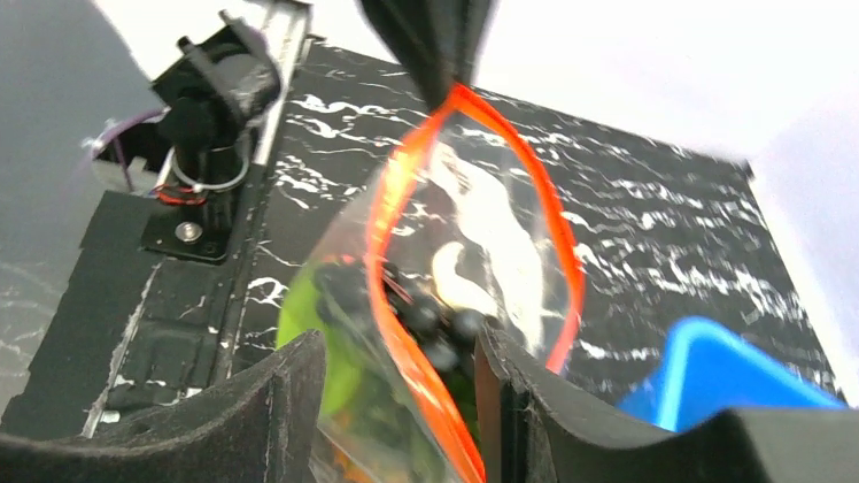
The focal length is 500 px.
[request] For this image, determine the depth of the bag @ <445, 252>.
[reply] 26cm
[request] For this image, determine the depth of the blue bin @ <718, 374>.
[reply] 42cm
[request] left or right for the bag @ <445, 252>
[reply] right
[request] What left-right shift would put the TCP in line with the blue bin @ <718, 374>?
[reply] 26cm right
